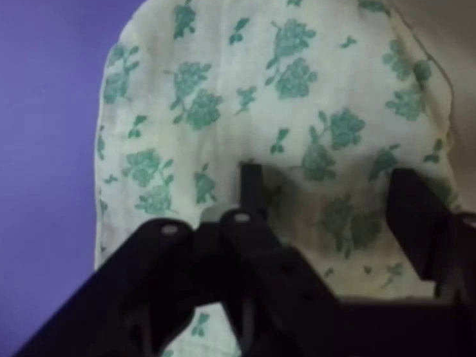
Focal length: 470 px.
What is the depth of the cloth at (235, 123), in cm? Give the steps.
Actual size ≈ 12.5 cm
Endpoints: (100, 106), (448, 151)
Size in pixels = √((448 - 100)² + (151 - 106)²) = 351 px
Depth = focal length · actual size / size in pixels = 470 · 12.5 / 351 = 16.7 cm
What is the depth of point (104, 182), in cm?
18.0
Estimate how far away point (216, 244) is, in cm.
12.2
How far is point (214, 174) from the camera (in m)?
0.172
